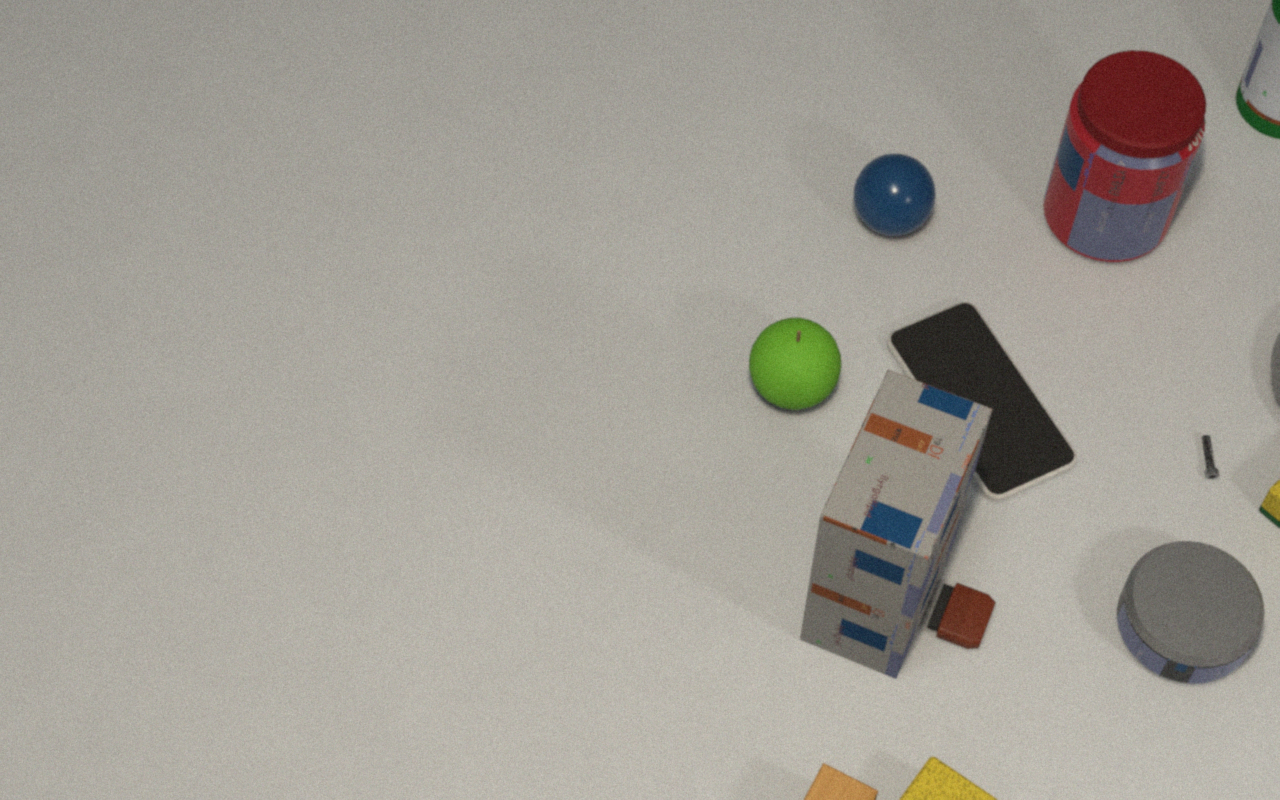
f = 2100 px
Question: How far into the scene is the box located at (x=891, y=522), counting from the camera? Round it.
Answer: 1.2 metres

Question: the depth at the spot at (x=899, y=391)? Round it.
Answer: 1.2 metres

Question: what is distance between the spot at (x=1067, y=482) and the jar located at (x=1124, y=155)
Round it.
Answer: 0.2 metres

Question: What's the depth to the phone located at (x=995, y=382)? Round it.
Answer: 1.4 metres

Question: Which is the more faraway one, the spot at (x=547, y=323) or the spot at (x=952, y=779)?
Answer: the spot at (x=547, y=323)

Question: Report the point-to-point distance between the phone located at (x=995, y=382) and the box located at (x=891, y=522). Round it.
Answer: 0.3 metres

